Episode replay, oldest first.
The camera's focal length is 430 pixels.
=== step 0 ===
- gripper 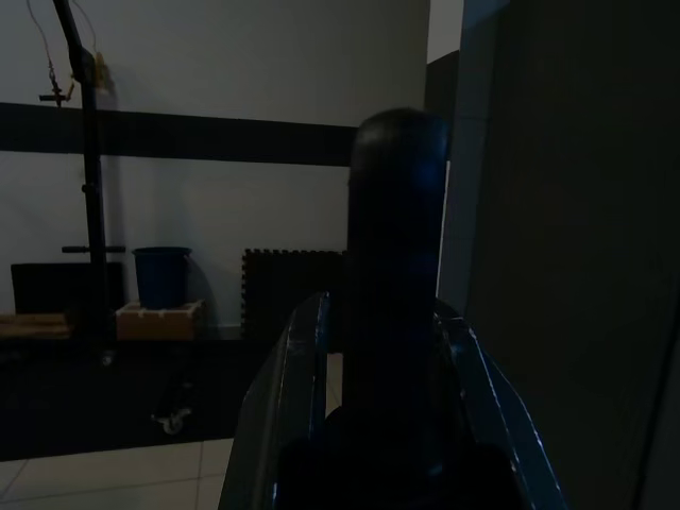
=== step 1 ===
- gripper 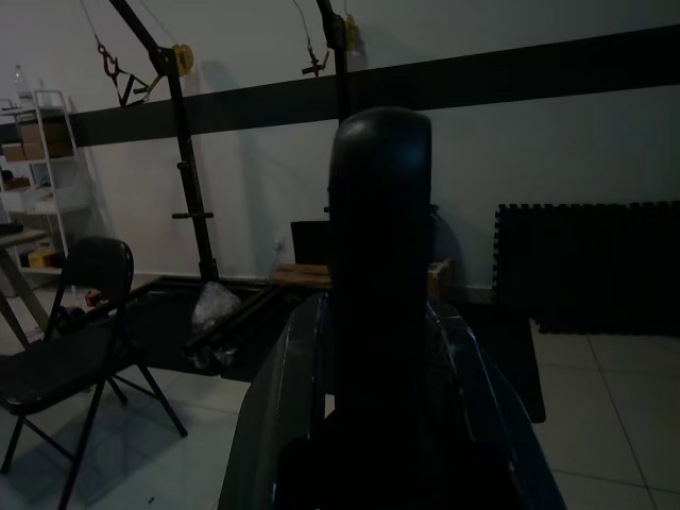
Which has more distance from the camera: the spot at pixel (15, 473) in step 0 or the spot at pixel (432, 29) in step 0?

the spot at pixel (15, 473) in step 0

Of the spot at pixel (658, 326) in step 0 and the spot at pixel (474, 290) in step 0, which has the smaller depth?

the spot at pixel (658, 326) in step 0

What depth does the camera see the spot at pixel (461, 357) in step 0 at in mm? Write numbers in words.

seventy-seven millimetres

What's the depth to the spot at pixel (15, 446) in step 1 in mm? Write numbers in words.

one thousand two hundred twenty-seven millimetres

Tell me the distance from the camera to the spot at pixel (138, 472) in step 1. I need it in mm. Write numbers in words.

one thousand one hundred seventy millimetres

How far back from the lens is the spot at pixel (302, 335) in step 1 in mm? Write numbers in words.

eighty-two millimetres

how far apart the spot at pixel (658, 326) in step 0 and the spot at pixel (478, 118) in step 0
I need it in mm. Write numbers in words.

four hundred seventy-four millimetres

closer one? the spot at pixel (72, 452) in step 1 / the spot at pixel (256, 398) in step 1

the spot at pixel (256, 398) in step 1

